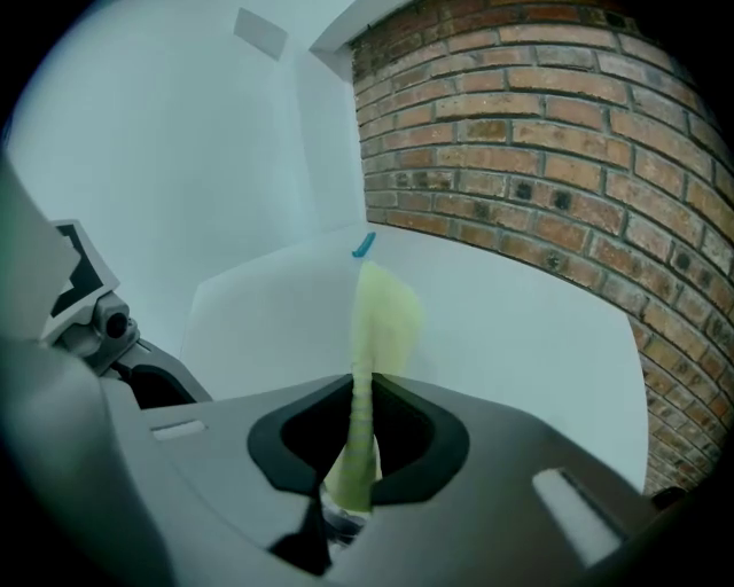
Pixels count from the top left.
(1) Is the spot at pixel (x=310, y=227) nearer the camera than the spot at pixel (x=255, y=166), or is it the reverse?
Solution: spot at pixel (x=255, y=166)
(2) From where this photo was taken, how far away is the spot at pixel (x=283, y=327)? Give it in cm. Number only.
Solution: 21.8
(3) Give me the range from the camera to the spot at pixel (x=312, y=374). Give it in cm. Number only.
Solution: 15.9
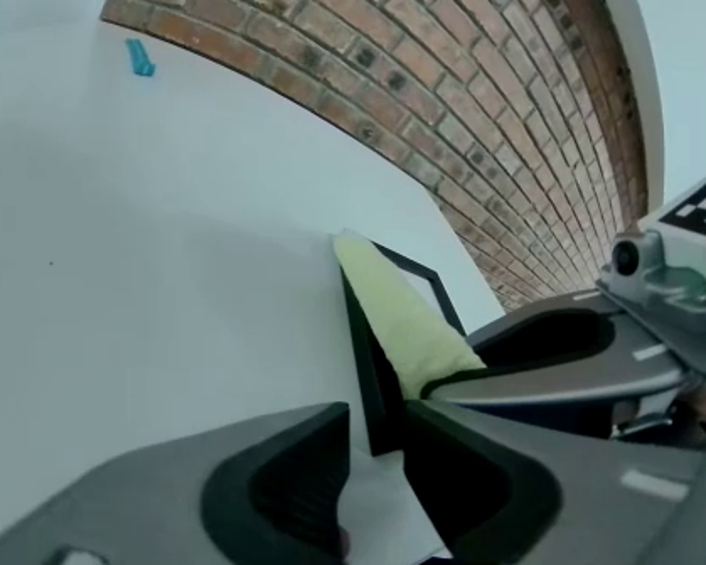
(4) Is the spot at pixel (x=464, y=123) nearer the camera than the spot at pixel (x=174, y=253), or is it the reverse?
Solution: spot at pixel (x=174, y=253)
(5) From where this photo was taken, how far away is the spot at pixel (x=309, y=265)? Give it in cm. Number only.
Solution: 16.2
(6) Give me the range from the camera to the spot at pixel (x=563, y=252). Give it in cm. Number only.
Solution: 95.7
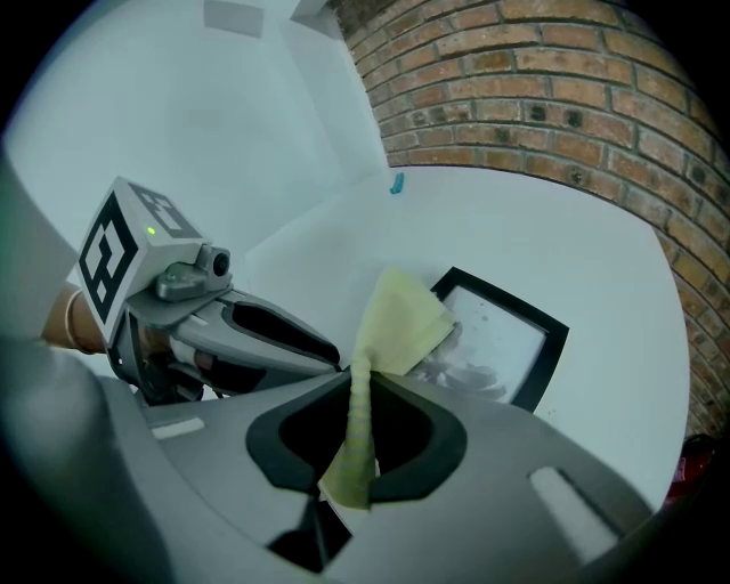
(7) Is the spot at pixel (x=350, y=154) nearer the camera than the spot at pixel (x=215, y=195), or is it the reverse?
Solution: spot at pixel (x=215, y=195)
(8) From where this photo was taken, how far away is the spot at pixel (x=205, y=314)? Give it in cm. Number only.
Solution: 7.9
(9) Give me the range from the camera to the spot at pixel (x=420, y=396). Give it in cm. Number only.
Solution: 7.0
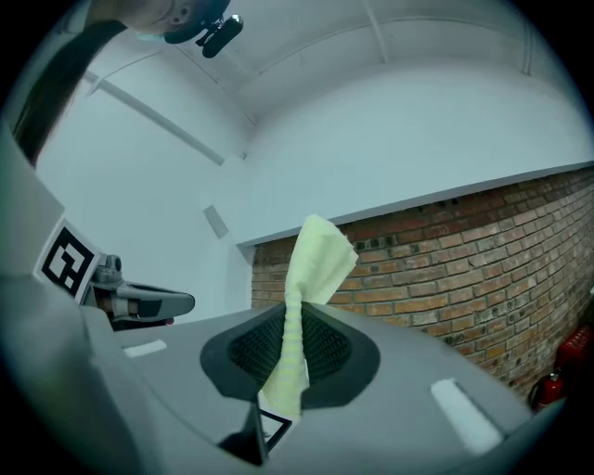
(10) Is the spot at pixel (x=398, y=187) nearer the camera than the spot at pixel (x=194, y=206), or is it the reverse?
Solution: spot at pixel (x=398, y=187)
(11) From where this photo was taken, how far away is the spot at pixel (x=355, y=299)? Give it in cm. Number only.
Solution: 57.1
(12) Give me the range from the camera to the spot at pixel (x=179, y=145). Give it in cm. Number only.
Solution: 77.3
